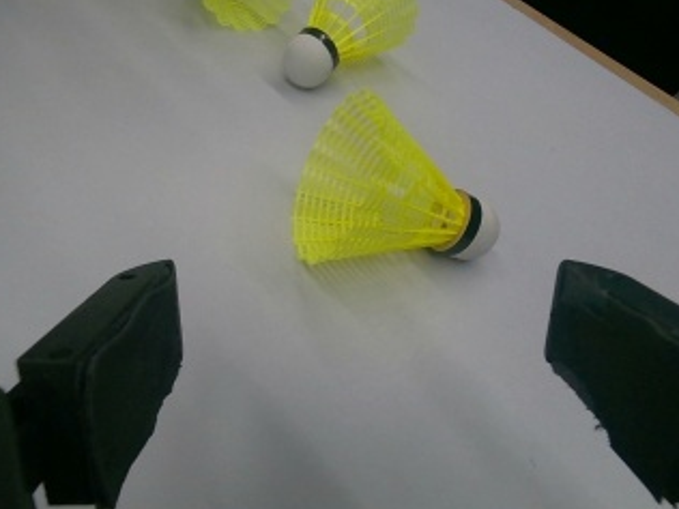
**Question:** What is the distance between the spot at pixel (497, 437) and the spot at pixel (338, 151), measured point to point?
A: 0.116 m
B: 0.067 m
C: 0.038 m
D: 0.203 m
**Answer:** A: 0.116 m

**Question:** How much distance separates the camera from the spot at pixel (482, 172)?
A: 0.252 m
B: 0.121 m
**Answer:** A: 0.252 m

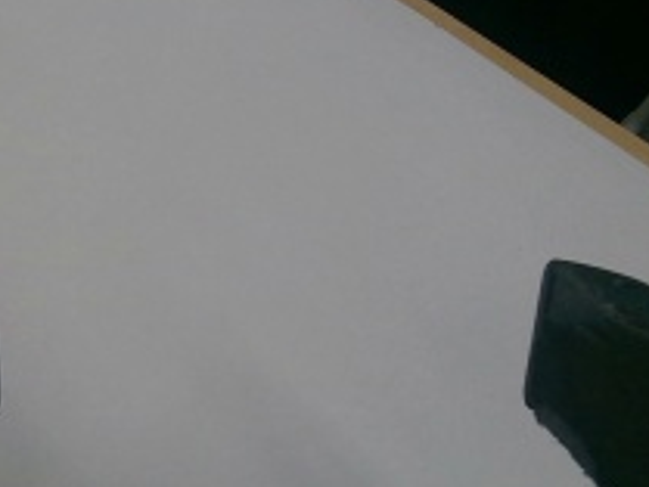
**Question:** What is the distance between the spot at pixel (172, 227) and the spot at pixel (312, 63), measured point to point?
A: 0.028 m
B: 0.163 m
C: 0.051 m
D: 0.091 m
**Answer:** B: 0.163 m

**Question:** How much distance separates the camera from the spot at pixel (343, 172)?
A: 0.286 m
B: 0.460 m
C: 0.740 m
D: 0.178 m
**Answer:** A: 0.286 m

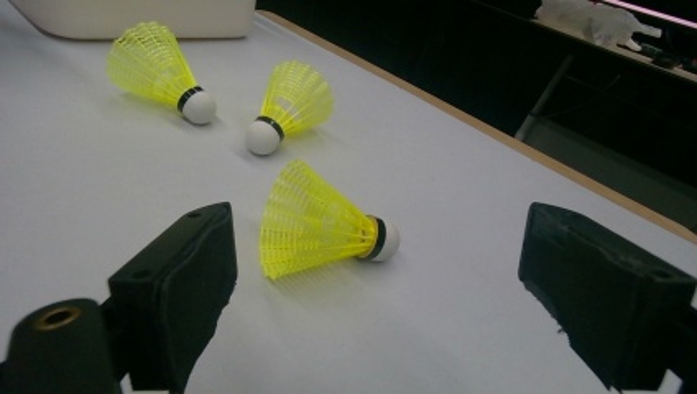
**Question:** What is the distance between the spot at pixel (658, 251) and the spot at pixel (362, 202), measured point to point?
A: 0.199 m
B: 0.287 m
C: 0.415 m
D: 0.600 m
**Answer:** B: 0.287 m

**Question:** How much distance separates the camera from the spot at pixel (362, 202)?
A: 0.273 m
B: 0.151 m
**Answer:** A: 0.273 m

